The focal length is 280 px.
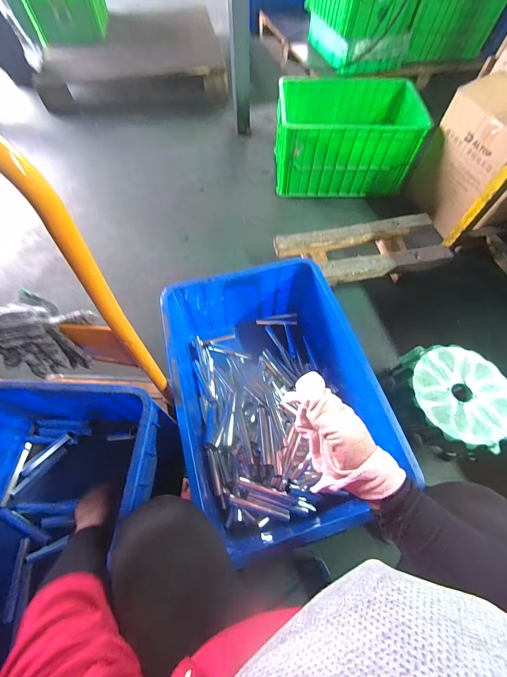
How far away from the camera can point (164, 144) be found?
1.74 meters

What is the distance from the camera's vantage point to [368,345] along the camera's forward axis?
1021 mm

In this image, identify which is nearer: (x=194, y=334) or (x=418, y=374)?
(x=418, y=374)

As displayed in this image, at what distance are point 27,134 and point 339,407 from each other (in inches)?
94.83

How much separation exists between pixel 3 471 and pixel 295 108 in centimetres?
185.0

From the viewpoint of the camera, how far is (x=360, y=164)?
128.4 cm

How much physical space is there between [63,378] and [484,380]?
46.62 inches

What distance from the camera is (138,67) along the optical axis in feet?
6.16

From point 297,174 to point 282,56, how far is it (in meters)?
1.48

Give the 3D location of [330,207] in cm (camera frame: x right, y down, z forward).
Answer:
(38.8, -66.0, 140.5)

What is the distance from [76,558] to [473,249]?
1.50 m

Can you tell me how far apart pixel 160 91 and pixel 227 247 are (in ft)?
4.85

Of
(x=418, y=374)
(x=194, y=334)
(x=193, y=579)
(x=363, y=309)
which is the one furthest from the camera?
(x=363, y=309)

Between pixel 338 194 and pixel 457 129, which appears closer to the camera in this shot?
pixel 457 129

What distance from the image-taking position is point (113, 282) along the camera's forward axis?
1115 millimetres

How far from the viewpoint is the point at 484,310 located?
109.6 cm

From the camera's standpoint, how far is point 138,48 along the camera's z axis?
1927 millimetres

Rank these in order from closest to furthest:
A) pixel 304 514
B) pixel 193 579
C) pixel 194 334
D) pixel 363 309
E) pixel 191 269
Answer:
1. pixel 193 579
2. pixel 304 514
3. pixel 194 334
4. pixel 363 309
5. pixel 191 269

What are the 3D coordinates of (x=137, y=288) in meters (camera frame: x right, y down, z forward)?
(-0.466, -0.201, 1.113)

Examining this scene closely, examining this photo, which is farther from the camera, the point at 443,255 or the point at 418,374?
the point at 443,255

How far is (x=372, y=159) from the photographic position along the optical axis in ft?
4.13

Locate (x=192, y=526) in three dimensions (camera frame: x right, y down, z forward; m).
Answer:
(-0.091, 0.281, 0.415)

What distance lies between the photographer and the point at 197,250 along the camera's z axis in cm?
128.4
